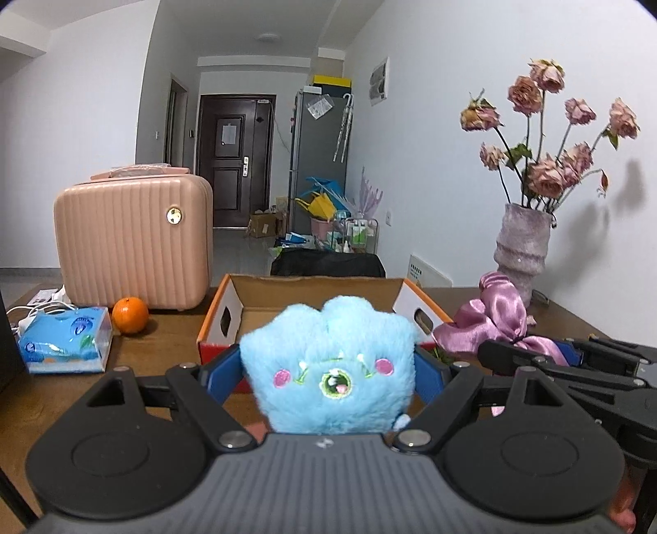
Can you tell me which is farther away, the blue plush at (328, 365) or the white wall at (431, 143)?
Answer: the white wall
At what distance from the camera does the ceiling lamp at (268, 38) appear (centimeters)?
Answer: ~298.2 centimeters
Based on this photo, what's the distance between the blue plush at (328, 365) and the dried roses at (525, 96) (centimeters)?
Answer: ~56.7 centimeters
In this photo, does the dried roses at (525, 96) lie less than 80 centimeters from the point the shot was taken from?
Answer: yes
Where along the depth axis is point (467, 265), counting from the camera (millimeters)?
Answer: ~1179 millimeters
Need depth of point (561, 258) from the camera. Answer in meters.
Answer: ~0.682 meters
